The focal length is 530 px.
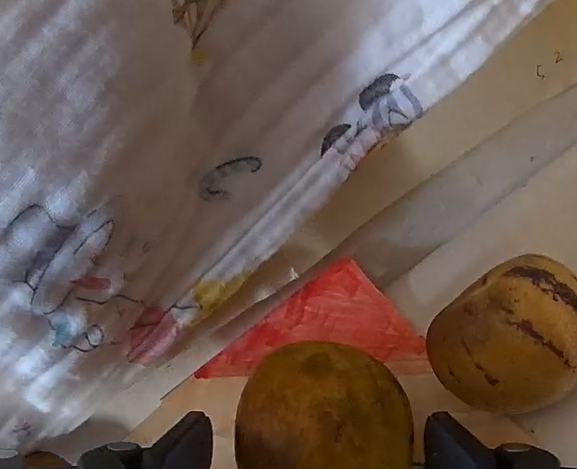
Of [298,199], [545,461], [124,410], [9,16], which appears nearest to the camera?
[545,461]

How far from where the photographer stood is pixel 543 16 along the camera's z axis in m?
0.197

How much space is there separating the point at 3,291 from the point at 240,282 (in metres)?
0.079

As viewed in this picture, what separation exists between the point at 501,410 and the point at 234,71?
0.402ft

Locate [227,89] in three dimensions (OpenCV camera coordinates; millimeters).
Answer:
(-17, -42, 150)

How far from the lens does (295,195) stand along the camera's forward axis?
6.77 inches

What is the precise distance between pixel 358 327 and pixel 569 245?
3.48 inches

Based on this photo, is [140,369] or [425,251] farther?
[425,251]

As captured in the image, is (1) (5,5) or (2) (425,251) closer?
(1) (5,5)

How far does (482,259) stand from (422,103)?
2.84 inches

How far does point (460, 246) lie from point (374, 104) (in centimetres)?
8.0

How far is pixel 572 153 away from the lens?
0.218 m

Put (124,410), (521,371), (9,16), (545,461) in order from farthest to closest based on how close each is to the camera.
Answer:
(124,410)
(521,371)
(9,16)
(545,461)

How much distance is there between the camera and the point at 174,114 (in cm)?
14.1

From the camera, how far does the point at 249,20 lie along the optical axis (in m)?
0.146

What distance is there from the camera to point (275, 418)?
13.4 centimetres

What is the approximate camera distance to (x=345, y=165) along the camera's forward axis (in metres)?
0.171

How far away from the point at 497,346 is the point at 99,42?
0.125m

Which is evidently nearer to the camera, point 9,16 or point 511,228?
point 9,16

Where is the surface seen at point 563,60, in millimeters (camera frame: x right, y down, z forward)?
(122, -82, 212)

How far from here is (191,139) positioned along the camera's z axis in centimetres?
14.9

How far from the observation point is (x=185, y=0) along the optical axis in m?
0.129

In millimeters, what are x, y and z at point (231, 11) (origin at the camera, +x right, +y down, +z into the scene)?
(-16, -62, 141)
